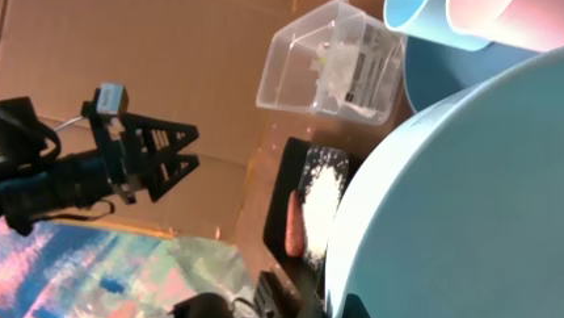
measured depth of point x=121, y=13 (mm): 986
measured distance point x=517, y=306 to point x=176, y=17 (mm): 1009
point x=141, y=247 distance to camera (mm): 1093
